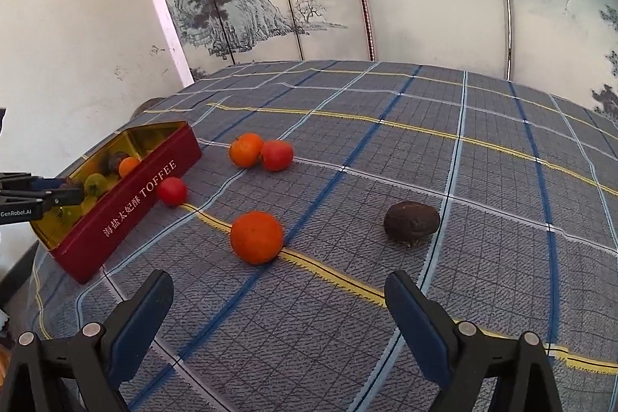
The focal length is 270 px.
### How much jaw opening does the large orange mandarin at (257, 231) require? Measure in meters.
About 0.04 meters

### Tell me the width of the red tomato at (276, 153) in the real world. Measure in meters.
About 0.03 meters

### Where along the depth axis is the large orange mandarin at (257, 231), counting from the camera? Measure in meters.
About 0.18 meters

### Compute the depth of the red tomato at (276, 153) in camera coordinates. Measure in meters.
About 0.27 meters

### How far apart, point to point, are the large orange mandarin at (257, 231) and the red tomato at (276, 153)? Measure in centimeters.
About 11 centimeters

